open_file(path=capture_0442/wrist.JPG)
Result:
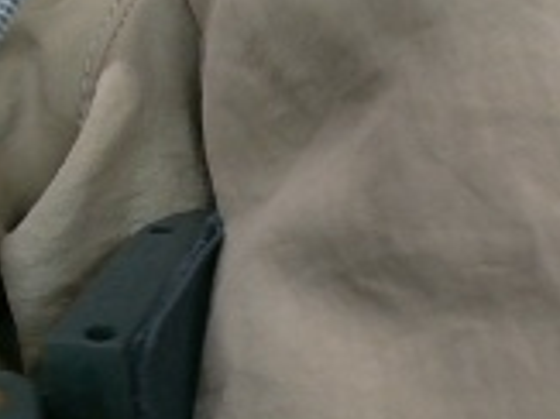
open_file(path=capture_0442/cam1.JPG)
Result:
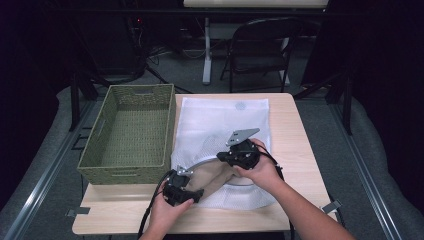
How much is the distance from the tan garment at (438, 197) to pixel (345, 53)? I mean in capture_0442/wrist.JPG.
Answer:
1.6 cm.
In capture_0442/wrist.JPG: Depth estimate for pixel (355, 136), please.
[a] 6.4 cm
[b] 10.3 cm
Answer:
a
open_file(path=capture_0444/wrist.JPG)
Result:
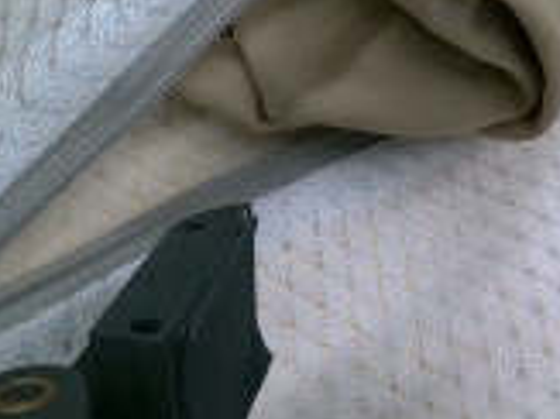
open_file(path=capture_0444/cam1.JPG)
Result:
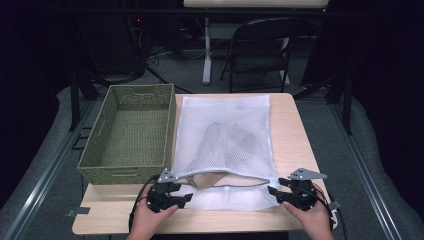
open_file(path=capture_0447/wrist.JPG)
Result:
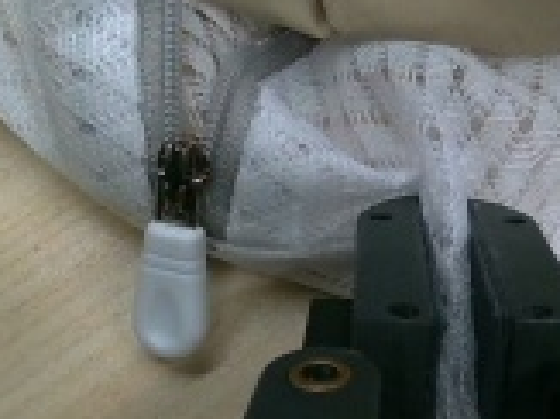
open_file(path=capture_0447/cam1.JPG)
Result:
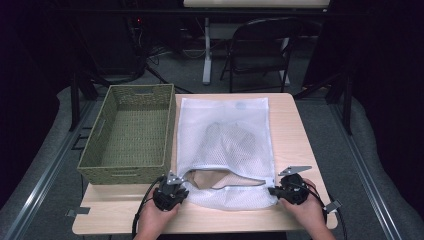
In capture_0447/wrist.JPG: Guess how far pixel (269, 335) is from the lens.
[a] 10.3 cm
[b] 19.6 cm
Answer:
a
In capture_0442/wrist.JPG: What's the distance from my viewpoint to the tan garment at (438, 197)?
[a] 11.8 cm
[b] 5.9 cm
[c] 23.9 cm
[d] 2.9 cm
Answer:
b
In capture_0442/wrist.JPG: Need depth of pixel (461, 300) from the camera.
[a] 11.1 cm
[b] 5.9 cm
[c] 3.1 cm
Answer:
b
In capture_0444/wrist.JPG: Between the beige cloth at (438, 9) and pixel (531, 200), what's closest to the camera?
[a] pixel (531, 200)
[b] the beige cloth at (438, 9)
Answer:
b
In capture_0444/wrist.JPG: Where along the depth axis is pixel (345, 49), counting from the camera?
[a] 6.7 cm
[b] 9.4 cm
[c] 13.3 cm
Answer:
c
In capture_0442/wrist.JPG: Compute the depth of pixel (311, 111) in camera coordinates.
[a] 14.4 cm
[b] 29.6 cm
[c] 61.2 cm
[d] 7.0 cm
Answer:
d
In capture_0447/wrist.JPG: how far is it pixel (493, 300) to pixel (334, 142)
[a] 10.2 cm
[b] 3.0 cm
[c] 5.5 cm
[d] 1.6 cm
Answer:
b
